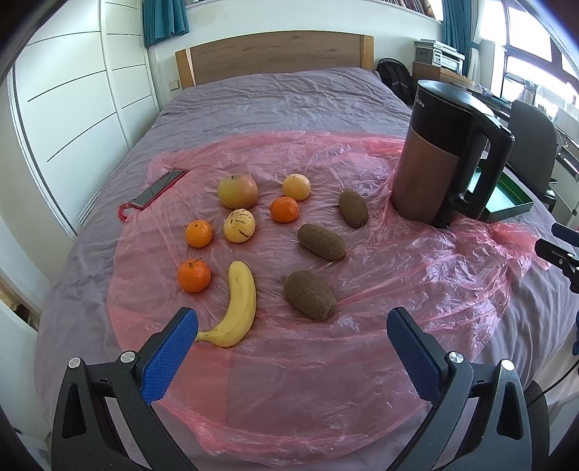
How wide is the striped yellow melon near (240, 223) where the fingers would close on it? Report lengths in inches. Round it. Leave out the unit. 2
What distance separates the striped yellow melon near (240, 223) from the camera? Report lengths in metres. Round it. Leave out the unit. 0.32
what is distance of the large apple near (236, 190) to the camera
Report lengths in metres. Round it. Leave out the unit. 0.37
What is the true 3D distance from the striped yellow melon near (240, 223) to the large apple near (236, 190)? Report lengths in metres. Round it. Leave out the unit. 0.08
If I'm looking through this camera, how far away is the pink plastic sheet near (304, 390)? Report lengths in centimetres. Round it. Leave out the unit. 18
